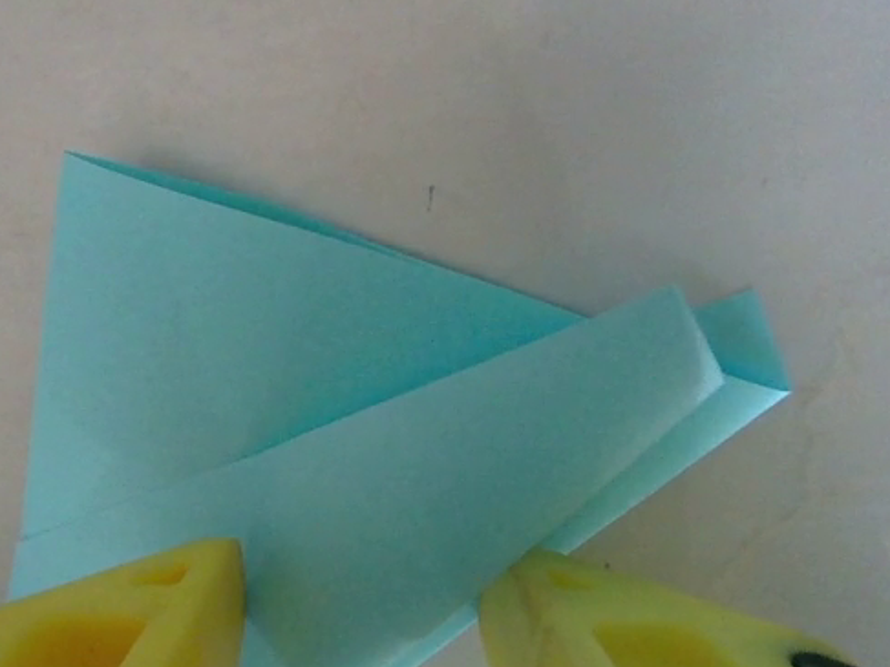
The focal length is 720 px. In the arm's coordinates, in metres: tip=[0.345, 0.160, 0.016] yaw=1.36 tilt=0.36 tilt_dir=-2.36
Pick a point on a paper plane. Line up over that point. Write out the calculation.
Paper plane: at (329, 393)
Going straight down, the gripper lands at: (370, 574)
Error right in the picture ≈ -0.007 m
Error up in the picture ≈ 0.023 m
Picture right, in the arm's axes = (cos(yaw), sin(yaw)) = (cos(1.36), sin(1.36)) = (0.209, 0.978)
Picture up, in the arm's axes = (-sin(yaw), cos(yaw)) = (-0.978, 0.209)
Move = error right · picture right + error up · picture up = -0.007 · (0.209, 0.978) + 0.023 · (-0.978, 0.209) = (-0.024, -0.002) m
New position = tip + move = (0.345, 0.160) + (-0.024, -0.002) = (0.321, 0.158) m
Distance to move = √((-0.024)² + (-0.002)²) = 0.024 m
Lined up before moving (within 0.02 m)? 0.024 ≥ 0.02, so no
